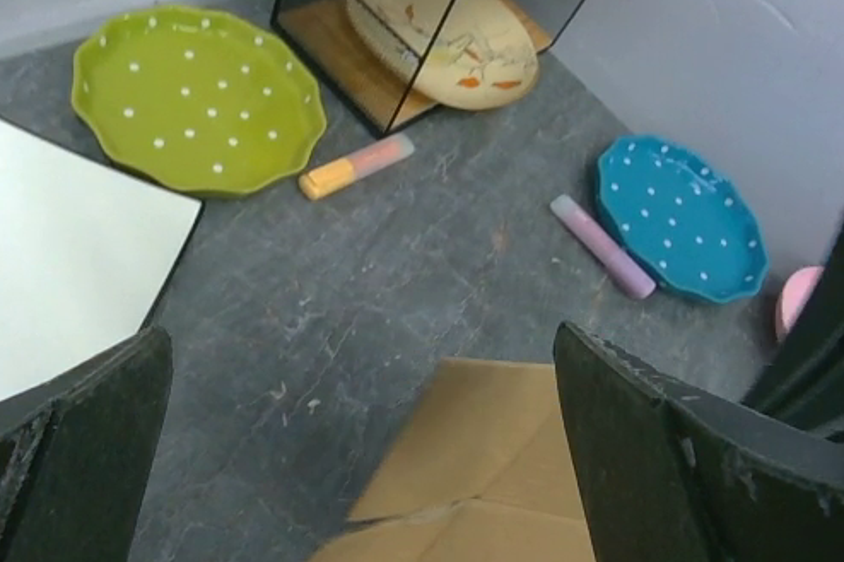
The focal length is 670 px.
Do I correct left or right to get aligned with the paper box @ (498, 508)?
Right
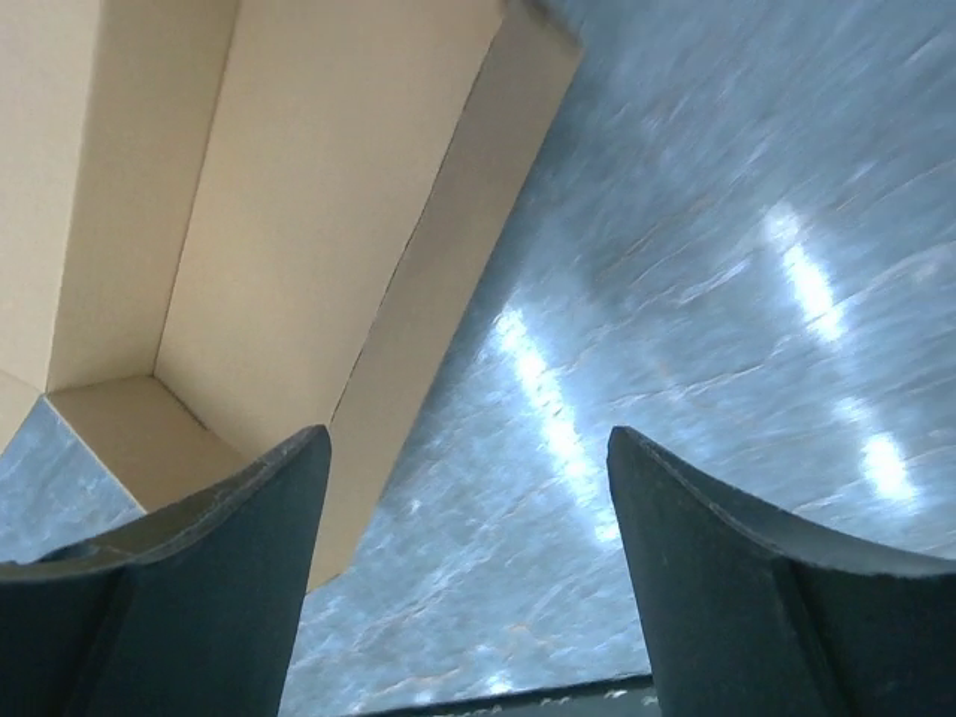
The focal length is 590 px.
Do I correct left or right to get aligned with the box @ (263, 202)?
Left
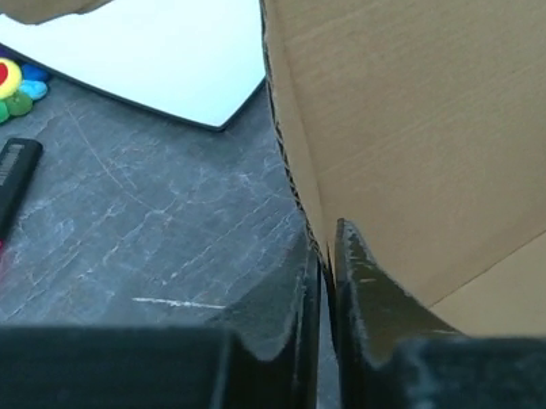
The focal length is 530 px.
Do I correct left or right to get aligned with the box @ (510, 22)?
Right
